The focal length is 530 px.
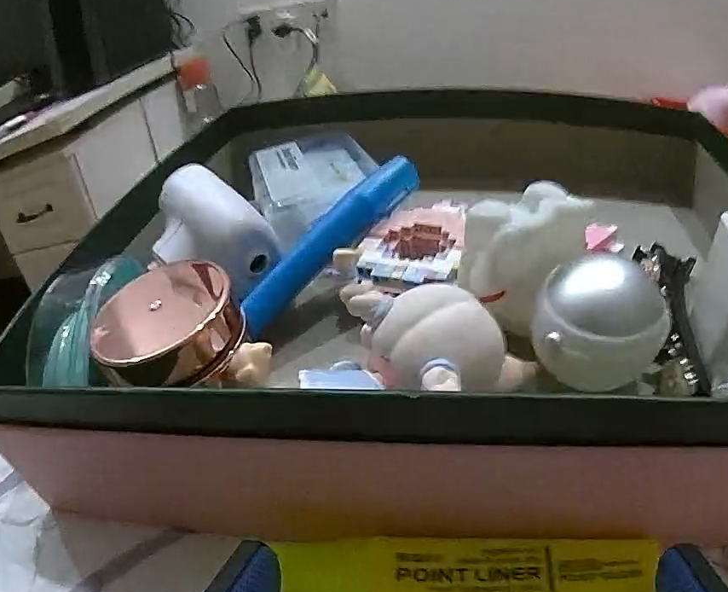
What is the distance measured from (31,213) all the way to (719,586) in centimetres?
115.7

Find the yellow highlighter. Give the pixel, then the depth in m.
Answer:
(476, 584), 0.104 m

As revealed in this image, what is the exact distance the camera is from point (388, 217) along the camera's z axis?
210mm

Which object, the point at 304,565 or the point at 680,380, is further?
the point at 680,380

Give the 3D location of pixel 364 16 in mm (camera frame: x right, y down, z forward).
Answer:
(-28, -654, 1105)

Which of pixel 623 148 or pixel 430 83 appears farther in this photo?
pixel 430 83

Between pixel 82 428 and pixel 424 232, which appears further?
pixel 424 232

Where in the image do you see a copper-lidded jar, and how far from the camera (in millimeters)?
(169, 324), 131 millimeters

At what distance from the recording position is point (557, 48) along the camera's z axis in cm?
105.0

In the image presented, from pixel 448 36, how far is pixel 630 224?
1.019 m

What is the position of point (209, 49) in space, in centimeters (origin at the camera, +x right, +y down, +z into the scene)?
(-41.1, -63.6, 120.1)

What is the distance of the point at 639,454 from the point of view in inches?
3.54

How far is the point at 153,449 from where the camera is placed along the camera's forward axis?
0.378ft

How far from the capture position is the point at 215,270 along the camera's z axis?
14.7 centimetres

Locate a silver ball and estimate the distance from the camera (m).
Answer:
(599,320), 0.136 m

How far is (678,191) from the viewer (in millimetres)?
258

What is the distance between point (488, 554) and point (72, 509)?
0.136m

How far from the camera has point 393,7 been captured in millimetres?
1080

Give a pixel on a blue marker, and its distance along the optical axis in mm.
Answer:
[331,235], 199 mm

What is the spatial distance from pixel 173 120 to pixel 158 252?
108.9cm

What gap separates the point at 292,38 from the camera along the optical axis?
3.776 ft
